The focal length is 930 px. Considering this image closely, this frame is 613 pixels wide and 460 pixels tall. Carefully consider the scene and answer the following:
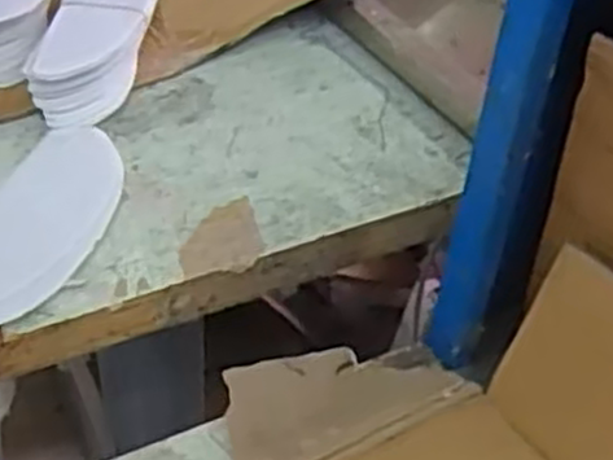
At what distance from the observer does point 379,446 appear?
0.599 m

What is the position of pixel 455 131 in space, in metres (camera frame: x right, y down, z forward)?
(0.117, -0.079, 0.782)

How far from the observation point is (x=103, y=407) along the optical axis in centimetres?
111.2

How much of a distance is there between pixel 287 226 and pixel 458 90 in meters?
0.202

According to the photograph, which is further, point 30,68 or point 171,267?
point 30,68

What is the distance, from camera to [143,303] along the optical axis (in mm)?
626

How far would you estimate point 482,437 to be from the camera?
61.2cm

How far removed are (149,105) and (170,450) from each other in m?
0.317

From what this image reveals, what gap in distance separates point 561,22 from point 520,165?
0.092 metres

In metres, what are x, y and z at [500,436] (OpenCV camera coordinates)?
(0.120, 0.130, 0.613)

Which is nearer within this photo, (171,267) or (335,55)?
(171,267)

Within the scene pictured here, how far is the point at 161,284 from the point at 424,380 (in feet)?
0.608

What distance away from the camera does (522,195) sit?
0.576 metres

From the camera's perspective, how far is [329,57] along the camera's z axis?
0.860 m

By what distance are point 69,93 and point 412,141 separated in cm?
27.9

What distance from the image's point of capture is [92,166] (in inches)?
27.82

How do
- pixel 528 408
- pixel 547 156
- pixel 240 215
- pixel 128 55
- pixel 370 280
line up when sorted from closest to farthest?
pixel 547 156 → pixel 528 408 → pixel 240 215 → pixel 128 55 → pixel 370 280

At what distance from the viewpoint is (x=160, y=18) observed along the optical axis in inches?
34.07

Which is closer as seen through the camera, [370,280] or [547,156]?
[547,156]

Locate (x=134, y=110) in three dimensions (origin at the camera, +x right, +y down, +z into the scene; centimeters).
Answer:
(-14.5, -10.1, 77.7)

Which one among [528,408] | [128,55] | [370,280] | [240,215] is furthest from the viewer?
[370,280]

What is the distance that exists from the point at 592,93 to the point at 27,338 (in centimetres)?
36.4

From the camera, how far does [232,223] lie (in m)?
0.679
